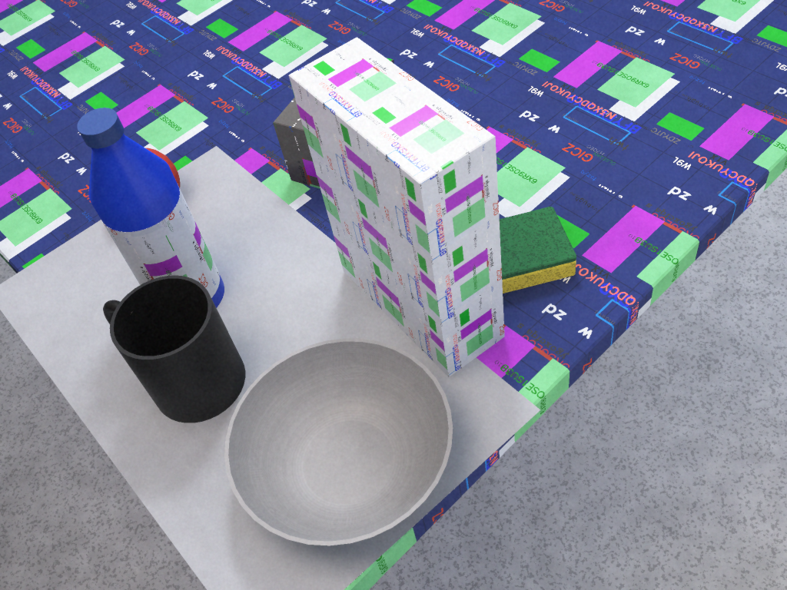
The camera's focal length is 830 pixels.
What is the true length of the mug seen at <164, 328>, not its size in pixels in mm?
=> about 121 millimetres
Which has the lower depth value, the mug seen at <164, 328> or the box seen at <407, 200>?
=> the box
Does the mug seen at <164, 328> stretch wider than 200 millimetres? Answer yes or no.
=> no
